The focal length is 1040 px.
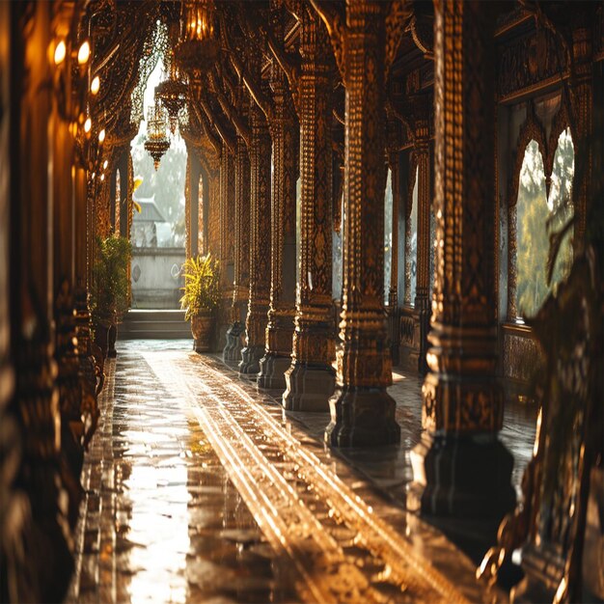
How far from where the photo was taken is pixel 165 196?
2500 inches

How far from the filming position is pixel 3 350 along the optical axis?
2.27 metres

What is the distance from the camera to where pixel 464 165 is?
6574mm

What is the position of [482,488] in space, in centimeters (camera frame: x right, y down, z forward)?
(114, 117, 651)

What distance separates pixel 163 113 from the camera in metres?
22.6

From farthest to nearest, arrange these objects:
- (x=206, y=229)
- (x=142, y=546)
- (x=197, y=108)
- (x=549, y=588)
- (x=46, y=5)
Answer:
1. (x=206, y=229)
2. (x=197, y=108)
3. (x=142, y=546)
4. (x=549, y=588)
5. (x=46, y=5)

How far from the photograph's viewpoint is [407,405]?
12.4m

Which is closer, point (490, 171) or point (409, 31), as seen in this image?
point (490, 171)

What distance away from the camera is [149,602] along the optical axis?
4.81 m

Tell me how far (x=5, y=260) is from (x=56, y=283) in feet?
13.8

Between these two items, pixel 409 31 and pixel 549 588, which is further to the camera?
pixel 409 31

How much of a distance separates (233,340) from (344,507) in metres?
12.1

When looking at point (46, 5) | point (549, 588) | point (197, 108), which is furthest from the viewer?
point (197, 108)

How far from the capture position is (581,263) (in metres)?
4.21

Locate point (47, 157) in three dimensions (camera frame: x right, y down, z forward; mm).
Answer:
(-817, -463, 3330)

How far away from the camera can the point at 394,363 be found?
18109mm

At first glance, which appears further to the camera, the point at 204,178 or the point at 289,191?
the point at 204,178

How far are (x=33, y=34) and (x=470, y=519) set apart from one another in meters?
4.32

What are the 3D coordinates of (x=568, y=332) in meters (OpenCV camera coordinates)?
(1.11, 0.13, 4.32)

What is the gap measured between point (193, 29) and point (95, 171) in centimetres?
371

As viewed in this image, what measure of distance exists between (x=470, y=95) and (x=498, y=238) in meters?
7.09

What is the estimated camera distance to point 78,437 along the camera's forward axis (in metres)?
7.02

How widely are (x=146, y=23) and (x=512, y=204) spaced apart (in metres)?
5.46
